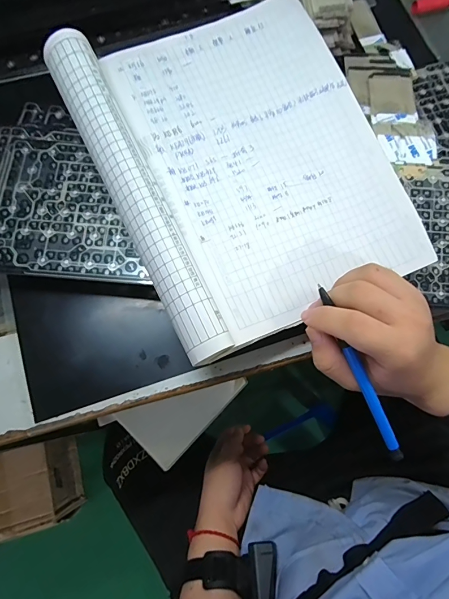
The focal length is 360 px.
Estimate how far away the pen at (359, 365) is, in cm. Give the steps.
Opposite edges: (319, 285), (400, 459)
Real span across the line of sight: about 13.9 cm
Apparent span = sqrt((400 - 319)^2 + (459 - 285)^2) = 192 px
Distance from the camera = focal length * real span / apparent span = 360 * 13.9 / 192 = 26.1 cm
